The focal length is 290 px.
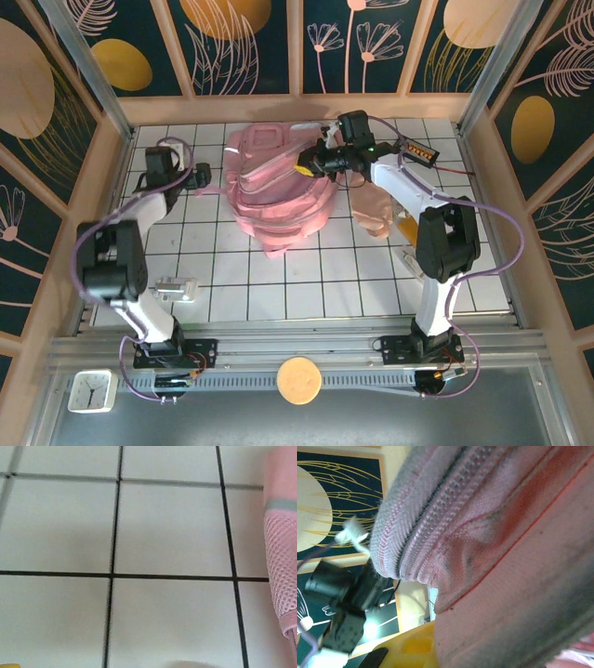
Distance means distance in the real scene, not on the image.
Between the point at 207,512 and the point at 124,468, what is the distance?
0.093 m

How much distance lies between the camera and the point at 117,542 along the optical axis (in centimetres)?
24.9

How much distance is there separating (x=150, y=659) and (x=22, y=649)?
89 mm

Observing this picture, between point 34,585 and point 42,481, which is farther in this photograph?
point 42,481

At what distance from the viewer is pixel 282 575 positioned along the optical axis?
19.1 cm

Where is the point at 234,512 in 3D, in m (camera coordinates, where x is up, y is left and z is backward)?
(0.042, -0.080, -0.269)

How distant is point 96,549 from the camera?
0.802 ft

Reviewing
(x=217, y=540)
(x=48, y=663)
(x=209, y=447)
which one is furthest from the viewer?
(x=209, y=447)

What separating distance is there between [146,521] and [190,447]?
106 millimetres

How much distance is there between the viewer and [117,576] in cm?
23.3

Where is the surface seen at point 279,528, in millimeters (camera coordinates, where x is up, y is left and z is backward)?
(20, -95, -208)

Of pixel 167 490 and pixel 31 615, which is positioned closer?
pixel 31 615

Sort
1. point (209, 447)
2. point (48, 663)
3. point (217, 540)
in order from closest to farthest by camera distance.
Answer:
point (48, 663)
point (217, 540)
point (209, 447)

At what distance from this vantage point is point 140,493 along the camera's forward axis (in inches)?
10.85

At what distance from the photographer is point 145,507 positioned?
0.879 feet

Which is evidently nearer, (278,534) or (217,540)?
(278,534)

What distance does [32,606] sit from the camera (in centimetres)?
21.8

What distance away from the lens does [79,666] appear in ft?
0.648

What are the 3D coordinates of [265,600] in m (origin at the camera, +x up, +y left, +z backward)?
(-0.035, -0.093, -0.225)

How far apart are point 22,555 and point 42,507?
0.049m

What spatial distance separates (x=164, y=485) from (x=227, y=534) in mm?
77

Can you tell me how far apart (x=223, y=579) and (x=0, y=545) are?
183 mm

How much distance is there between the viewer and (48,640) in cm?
20.6
